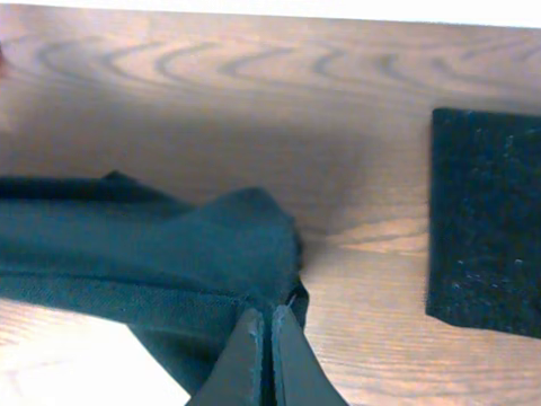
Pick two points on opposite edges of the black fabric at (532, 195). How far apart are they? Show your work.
Actual size ≈ 24.5 cm
Endpoints: (528, 335), (535, 116)
Apparent size = √((535 − 528)² + (335 − 116)²) = 219 px
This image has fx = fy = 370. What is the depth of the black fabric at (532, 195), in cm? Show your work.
Distance from the camera = focal length × actual size ÷ apparent size = 370 × 24.5 ÷ 219 = 41.4 cm
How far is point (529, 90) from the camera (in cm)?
49.6
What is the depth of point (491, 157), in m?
0.421
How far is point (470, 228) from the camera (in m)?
0.410
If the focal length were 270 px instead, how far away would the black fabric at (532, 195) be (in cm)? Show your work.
Distance from the camera = focal length × actual size ÷ apparent size = 270 × 24.5 ÷ 219 = 30.2 cm
